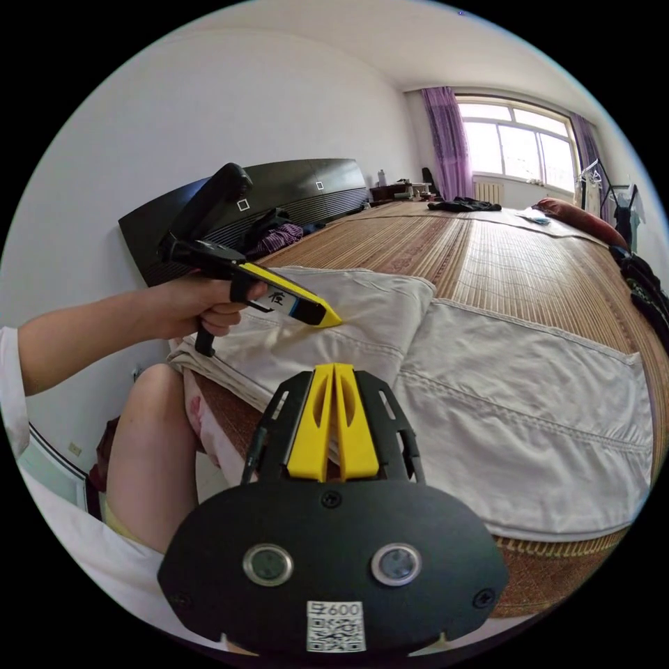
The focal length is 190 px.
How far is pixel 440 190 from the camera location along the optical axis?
2766 mm

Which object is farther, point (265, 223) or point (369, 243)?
point (265, 223)

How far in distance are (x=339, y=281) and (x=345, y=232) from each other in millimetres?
642

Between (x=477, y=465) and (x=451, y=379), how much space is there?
0.094m

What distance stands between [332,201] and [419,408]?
1924mm

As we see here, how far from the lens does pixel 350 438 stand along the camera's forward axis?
0.225ft

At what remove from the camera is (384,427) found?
0.237ft

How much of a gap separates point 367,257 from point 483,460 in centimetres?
54.0

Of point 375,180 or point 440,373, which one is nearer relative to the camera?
point 440,373

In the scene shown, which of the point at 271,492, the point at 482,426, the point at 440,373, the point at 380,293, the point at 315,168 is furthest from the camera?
the point at 315,168

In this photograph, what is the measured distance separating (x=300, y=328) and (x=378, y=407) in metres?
0.215

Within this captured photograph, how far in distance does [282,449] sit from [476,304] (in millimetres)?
342

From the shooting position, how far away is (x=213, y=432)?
231mm

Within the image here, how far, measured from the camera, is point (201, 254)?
0.150 m

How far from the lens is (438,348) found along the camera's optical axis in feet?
0.731

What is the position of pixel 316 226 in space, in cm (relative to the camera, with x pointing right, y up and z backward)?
(-10.5, 72.6, -109.5)

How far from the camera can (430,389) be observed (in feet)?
0.611

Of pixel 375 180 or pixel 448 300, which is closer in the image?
pixel 448 300

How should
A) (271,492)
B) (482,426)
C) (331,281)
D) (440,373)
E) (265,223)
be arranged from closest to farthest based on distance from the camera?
(271,492), (482,426), (440,373), (331,281), (265,223)

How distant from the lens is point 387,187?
1788 mm

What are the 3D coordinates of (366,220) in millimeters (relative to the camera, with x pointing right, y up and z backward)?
(188, 691, -971)

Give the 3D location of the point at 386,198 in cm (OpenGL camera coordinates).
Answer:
(61.6, 168.0, -187.5)

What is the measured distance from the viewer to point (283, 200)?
1235 mm
